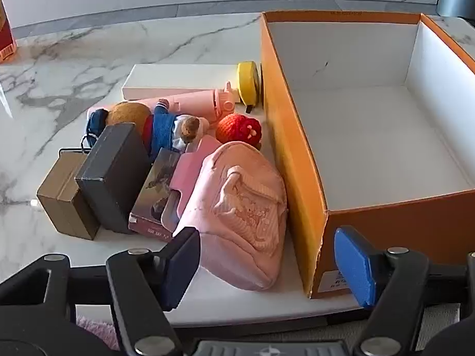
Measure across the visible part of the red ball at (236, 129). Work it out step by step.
Actual size: about 4.9 cm
Opposite edges: (216, 126), (261, 133)
Size in the image = sqrt((261 - 216)^2 + (133 - 126)^2) = 46 px
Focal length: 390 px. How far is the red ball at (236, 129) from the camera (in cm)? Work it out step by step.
Depth = focal length * actual size / size in the image = 390 * 4.9 / 46 = 41.5 cm
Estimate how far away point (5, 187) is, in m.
0.37
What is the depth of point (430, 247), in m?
0.26
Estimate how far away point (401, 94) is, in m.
0.51
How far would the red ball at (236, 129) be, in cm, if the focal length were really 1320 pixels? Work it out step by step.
Depth = focal length * actual size / size in the image = 1320 * 4.9 / 46 = 140.6 cm
